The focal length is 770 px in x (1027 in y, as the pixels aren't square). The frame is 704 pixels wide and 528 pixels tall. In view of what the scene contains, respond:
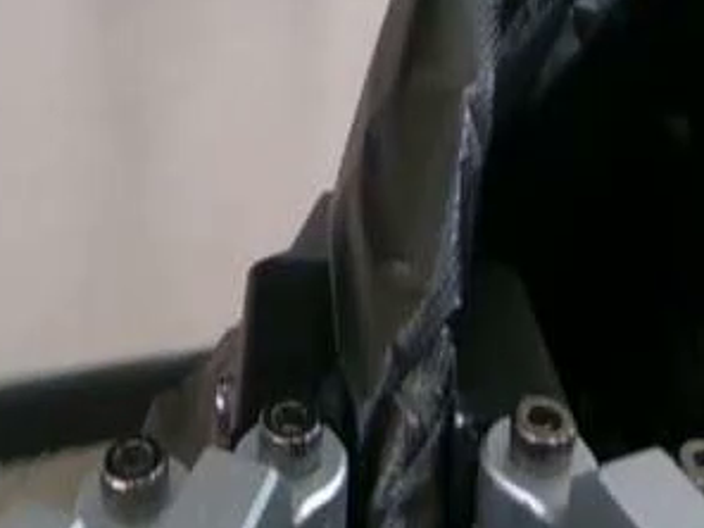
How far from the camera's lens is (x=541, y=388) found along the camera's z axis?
0.10m

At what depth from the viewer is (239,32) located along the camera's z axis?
0.45 metres

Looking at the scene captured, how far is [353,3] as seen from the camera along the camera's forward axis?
1.569ft

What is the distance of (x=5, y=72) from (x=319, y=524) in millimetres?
358

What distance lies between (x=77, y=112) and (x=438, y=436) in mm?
368

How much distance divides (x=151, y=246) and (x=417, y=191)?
40.7 cm

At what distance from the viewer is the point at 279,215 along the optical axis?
0.53 m

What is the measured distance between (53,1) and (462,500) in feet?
1.16

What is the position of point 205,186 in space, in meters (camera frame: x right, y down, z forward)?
(-0.094, -0.037, 0.488)

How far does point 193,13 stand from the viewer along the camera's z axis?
42.5 cm

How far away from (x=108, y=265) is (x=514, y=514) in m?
0.42

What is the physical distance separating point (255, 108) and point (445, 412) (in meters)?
0.40

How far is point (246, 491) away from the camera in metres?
0.08

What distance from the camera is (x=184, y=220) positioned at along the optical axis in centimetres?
49.1

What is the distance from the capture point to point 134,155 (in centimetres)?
44.9

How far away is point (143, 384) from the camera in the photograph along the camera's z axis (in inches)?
21.09

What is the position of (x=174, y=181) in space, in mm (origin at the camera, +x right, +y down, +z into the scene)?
(-111, -38, 473)

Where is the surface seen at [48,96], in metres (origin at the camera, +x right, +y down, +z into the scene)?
(-0.165, -0.068, 0.404)
